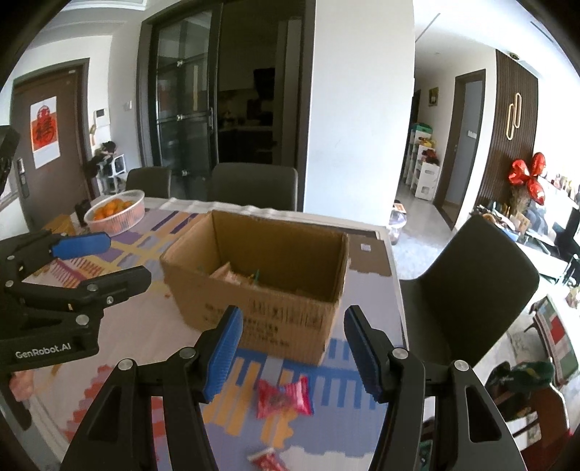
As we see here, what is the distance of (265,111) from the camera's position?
2.981 meters

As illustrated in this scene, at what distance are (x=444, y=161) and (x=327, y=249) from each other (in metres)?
3.372

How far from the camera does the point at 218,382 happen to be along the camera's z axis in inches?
2.62

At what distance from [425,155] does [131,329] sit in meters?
3.861

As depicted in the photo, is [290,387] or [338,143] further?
[338,143]

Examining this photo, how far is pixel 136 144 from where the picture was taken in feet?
4.978

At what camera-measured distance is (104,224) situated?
51.5 cm

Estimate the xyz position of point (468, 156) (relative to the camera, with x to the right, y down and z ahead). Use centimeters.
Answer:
(242.3, -128.8, 219.1)

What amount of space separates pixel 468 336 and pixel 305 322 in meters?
0.562

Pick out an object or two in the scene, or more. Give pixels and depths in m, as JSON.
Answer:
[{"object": "open cardboard box", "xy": [253, 311], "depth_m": 0.244}, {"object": "red snack packet", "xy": [284, 396], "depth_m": 0.232}]

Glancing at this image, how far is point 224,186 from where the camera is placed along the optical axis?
83.3 centimetres

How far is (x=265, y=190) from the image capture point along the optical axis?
2.656ft

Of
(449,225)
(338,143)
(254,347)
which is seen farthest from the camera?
(449,225)

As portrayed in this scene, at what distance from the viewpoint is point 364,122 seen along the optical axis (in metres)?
1.101

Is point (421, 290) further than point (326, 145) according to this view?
No

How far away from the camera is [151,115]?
142.4 centimetres

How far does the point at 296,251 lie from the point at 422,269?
1.689 m

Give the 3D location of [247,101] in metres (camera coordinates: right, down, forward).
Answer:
(-0.736, -2.357, 2.933)
